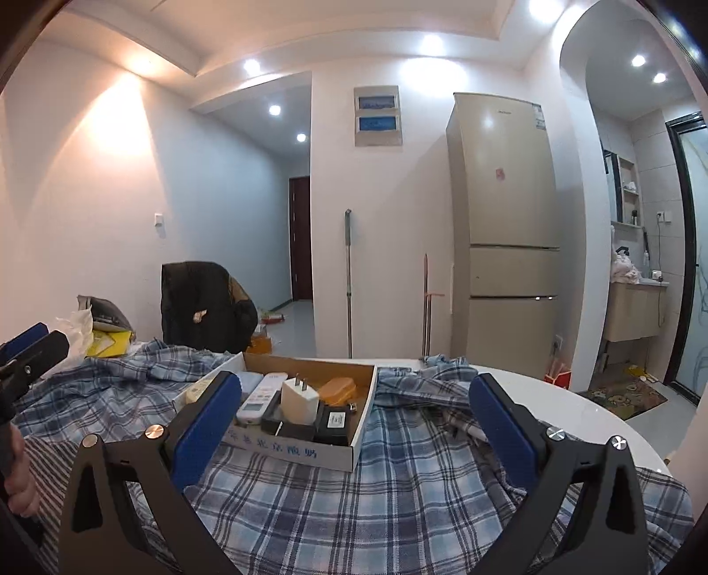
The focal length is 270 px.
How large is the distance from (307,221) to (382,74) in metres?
3.163

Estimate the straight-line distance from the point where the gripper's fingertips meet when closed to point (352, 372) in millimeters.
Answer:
294

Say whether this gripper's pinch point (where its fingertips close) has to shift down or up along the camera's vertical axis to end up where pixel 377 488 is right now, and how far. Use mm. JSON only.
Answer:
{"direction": "down", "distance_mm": 149}

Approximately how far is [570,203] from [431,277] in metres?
1.074

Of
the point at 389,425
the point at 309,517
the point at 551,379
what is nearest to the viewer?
the point at 309,517

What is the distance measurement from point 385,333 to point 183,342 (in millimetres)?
1340

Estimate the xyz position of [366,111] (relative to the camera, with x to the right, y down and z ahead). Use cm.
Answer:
(9.7, -129.6, 159.4)

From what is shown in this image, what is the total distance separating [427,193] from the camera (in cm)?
164.1

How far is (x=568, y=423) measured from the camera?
0.833 ft

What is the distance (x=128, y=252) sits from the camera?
4.791ft

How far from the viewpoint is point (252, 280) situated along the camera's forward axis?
11.259 feet

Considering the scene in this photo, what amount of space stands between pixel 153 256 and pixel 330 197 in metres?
1.484

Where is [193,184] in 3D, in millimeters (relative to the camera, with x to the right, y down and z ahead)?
(-1531, -1071, 2133)

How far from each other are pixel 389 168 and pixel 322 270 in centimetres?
83.0

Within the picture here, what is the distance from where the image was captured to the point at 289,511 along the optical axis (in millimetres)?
182

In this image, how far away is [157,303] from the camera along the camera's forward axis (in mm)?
1793

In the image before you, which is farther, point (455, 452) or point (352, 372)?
point (352, 372)

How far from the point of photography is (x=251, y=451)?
258mm

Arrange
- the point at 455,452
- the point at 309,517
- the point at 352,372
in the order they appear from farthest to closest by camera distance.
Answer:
the point at 352,372
the point at 455,452
the point at 309,517

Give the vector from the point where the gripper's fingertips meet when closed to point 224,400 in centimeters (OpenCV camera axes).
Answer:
(-5.0, 0.4, -3.9)

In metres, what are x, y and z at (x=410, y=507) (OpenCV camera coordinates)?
(0.052, 0.190, 0.185)

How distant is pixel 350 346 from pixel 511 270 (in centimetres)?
116.8

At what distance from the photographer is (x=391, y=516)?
177 millimetres

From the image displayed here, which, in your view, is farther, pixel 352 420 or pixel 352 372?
pixel 352 372

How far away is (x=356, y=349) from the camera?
188.4cm

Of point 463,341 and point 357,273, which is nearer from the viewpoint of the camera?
point 463,341

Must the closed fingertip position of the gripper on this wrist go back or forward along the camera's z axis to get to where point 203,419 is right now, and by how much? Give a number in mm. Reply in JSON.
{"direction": "back", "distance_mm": 55}
